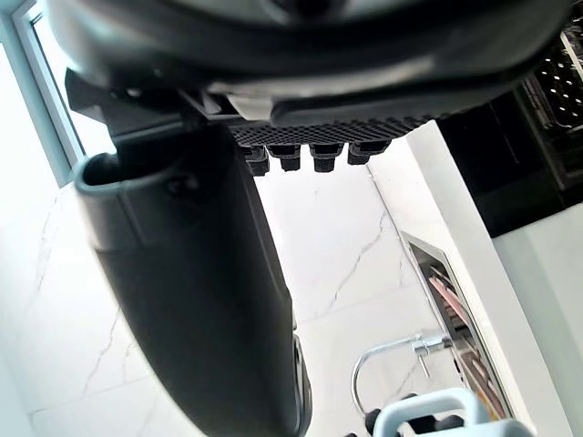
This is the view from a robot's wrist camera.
Operator: What's the depth of point (x=530, y=287) in this frame? Answer in centimetres. Reply in plain English.
Robot: The scene depth at point (x=530, y=287) is 37.3 cm.
Operator: What's the depth of point (x=124, y=342) in this frame? Answer in centimetres. Reply in plain English.
Robot: The scene depth at point (x=124, y=342) is 124.1 cm.
Operator: What's the depth of point (x=531, y=55) in this frame? Answer in centimetres. Reply in plain English.
Robot: The scene depth at point (x=531, y=55) is 4.8 cm.
